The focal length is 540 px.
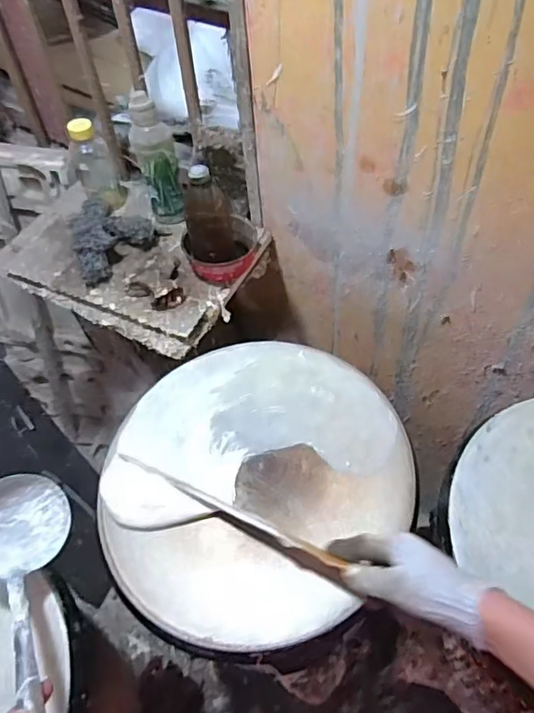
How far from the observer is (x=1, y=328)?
5.567ft

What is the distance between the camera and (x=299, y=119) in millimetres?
809

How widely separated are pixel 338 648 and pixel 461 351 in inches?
21.35

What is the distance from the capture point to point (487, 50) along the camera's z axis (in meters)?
0.580

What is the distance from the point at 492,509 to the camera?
672 mm

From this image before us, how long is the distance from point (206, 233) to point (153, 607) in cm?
53.9

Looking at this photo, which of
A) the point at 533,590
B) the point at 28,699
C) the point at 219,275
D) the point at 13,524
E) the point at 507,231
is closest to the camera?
the point at 28,699

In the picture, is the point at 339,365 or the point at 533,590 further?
the point at 339,365

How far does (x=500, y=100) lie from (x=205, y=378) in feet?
1.749

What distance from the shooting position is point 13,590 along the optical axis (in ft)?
1.928

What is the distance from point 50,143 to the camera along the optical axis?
1.341m

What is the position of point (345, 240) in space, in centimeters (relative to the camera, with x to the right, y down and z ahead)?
(14.5, -21.3, 95.7)

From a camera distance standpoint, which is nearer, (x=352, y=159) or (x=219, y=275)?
(x=352, y=159)

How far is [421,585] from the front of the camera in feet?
1.673

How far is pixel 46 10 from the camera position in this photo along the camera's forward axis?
3.616 ft

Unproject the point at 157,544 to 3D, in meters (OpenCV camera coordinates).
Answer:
(-0.122, 0.215, 0.675)

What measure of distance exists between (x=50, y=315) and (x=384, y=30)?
1.305 meters

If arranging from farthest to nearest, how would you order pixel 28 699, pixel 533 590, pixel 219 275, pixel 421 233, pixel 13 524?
pixel 219 275 → pixel 421 233 → pixel 13 524 → pixel 533 590 → pixel 28 699

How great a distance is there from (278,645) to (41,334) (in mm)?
1270

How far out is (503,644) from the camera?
45.4 centimetres

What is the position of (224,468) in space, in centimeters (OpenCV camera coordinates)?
(-4.9, 13.8, 71.2)

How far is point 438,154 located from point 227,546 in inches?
22.93
